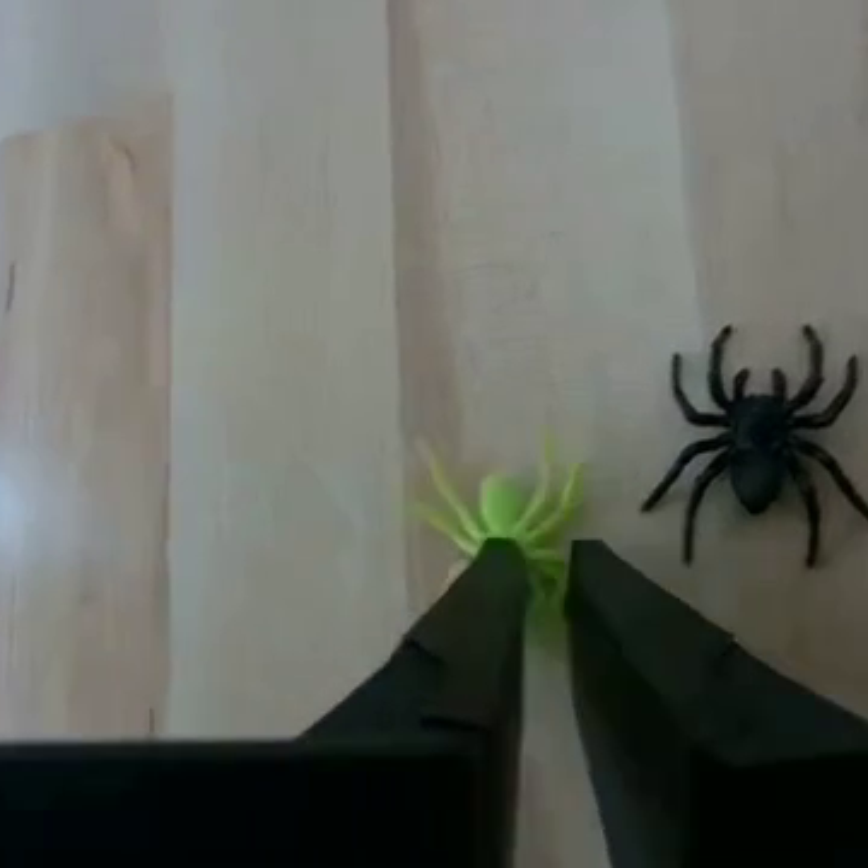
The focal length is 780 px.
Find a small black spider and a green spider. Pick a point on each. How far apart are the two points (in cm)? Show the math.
Small black spider: at (760, 447), depth ≈ 10.3 cm
Green spider: at (524, 519), depth ≈ 11.3 cm
Gap in the image plane ≈ 3.2 cm
Depth gap = 11.3 - 10.3 = 1.0 cm
Distance = √(gap in the image plane² + depth gap²) = √(3.2² + 1.0²) = 3.4 cm
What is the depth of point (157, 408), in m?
0.14
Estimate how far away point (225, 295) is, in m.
0.14
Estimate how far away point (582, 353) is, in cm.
11.4
